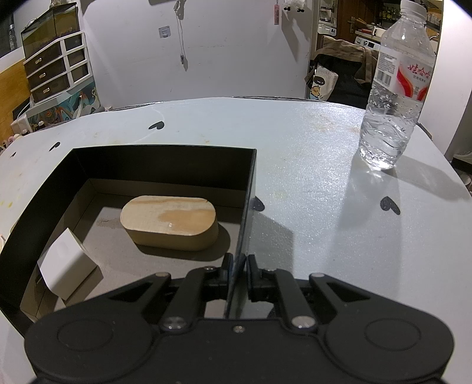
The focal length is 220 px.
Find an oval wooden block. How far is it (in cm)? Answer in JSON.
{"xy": [162, 221], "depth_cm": 16.2}
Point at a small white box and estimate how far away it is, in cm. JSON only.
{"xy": [66, 264], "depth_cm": 13.1}
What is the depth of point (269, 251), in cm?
17.3
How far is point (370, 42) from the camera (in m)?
1.55
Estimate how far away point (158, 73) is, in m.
0.86
